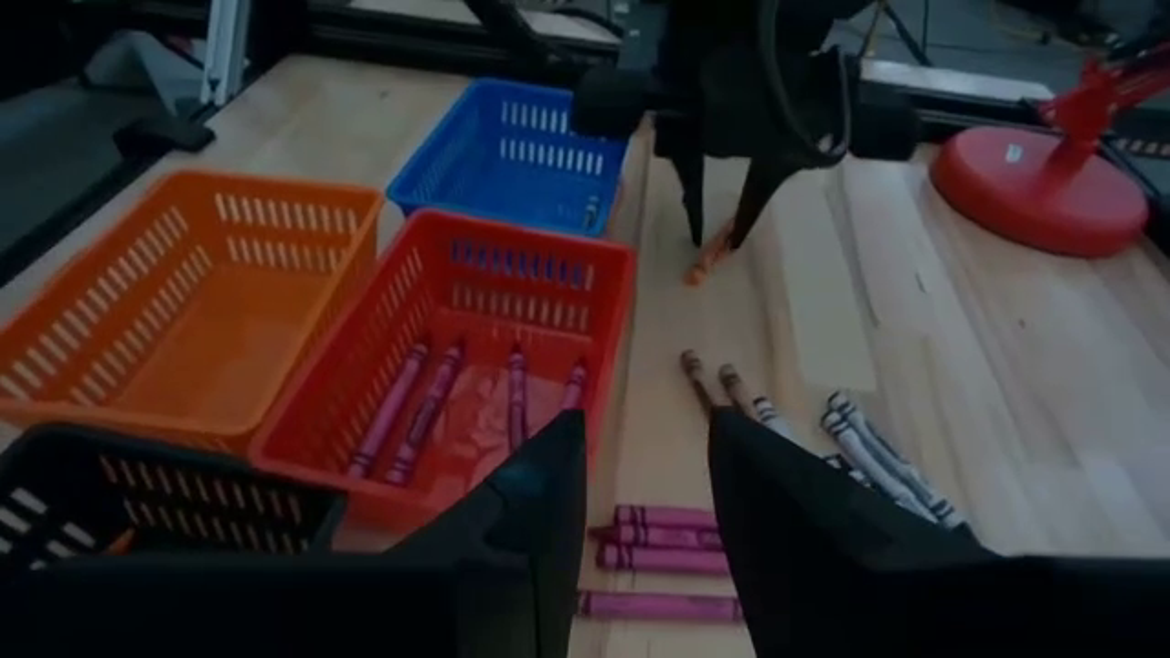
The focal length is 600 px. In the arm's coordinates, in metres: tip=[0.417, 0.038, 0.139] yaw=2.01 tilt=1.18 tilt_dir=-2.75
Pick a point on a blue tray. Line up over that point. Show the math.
Blue tray: pixel (501, 165)
Where the gripper would land: below the image
Error right in the image ≈ -0.063 m
Error up in the image ≈ 0.325 m
Image right, in the arm's axes = (cos(yaw), sin(yaw)) = (cos(2.01), sin(2.01)) = (-0.425, 0.905)
Image up, in the arm's axes = (-sin(yaw), cos(yaw)) = (-0.905, -0.425)
Move = error right × image right + error up × image up = -0.063 × (-0.425, 0.905) + 0.325 × (-0.905, -0.425) = (-0.267, -0.195) m
Target = tip + move = (0.417, 0.038) + (-0.267, -0.195) = (0.150, -0.157) m
Distance to move = √((-0.267)² + (-0.195)²) = 0.331 m
Lined up already (within 0.02 m)? 0.331 ≥ 0.02, so no
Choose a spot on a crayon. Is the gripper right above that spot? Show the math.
Crayon: pixel (362, 457)
Where the gripper would land: below the image
Error right in the image ≈ -0.095 m
Error up in the image ≈ 0.080 m
Image right, in the arm's axes = (cos(yaw), sin(yaw)) = (cos(2.01), sin(2.01)) = (-0.425, 0.905)
Image up, in the arm's axes = (-sin(yaw), cos(yaw)) = (-0.905, -0.425)
Move = error right × image right + error up × image up = -0.095 × (-0.425, 0.905) + 0.080 × (-0.905, -0.425) = (-0.032, -0.120) m
Target = tip + move = (0.417, 0.038) + (-0.032, -0.120) = (0.385, -0.082) m
Distance to move = √((-0.032)² + (-0.120)²) = 0.124 m
Lined up (within 0.02 m)? 0.124 ≥ 0.02, so no
